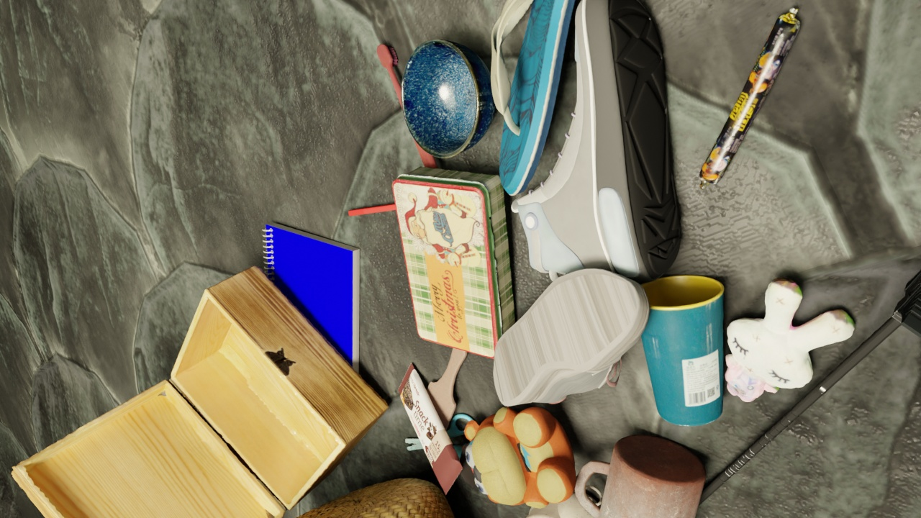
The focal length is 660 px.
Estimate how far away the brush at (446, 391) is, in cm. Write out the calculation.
Edge pixels: (459, 349), (443, 424)
Physical size across the view ≈ 9.6 cm
Size in pixels = sqrt((459 - 443)^2 + (424 - 349)^2) = 77 px
Distance = focal length * physical size / size in pixels = 660 * 9.6 / 77 = 82.3 cm
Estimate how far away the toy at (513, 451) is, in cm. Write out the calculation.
Edge pixels: (465, 456), (574, 456)
Physical size across the view ≈ 12.1 cm
Size in pixels = 574 - 465 = 109 px
Distance = focal length * physical size / size in pixels = 660 * 12.1 / 109 = 73.3 cm
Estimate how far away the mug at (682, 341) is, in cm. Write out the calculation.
Edge pixels: (683, 275), (682, 425)
Physical size across the view ≈ 13.6 cm
Size in pixels = sqrt((683 - 682)^2 + (425 - 275)^2) = 150 px
Distance = focal length * physical size / size in pixels = 660 * 13.6 / 150 = 59.8 cm
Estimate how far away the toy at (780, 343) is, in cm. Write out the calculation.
Edge pixels: (831, 310), (748, 402)
Physical size across the view ≈ 10.7 cm
Size in pixels = sqrt((831 - 748)^2 + (402 - 310)^2) = 124 px
Distance = focal length * physical size / size in pixels = 660 * 10.7 / 124 = 57.0 cm
